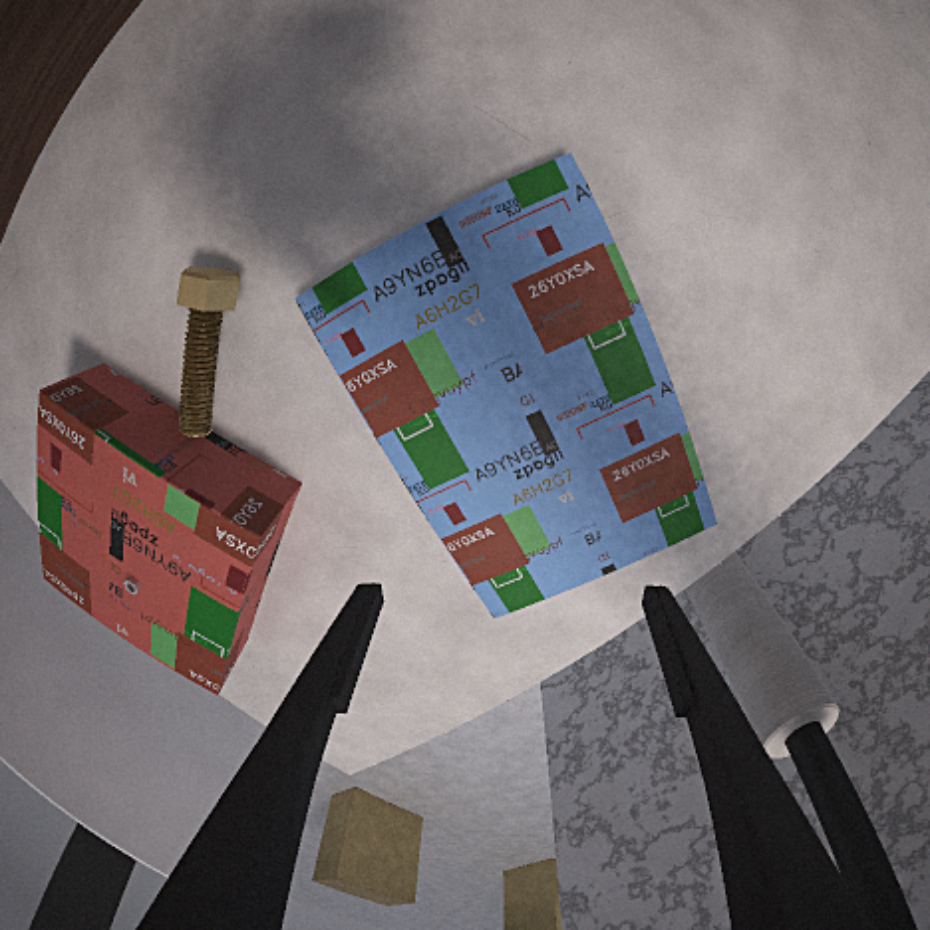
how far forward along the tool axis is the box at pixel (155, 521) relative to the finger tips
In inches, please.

Approximately 3.2 in

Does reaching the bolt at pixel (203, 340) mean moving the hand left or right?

Left

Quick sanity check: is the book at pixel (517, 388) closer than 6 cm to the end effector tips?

No

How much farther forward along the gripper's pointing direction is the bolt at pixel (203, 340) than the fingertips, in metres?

Approximately 0.121 m

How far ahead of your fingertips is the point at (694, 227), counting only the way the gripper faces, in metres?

Approximately 0.151 m

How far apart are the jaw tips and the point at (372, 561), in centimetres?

Approximately 19.4 cm

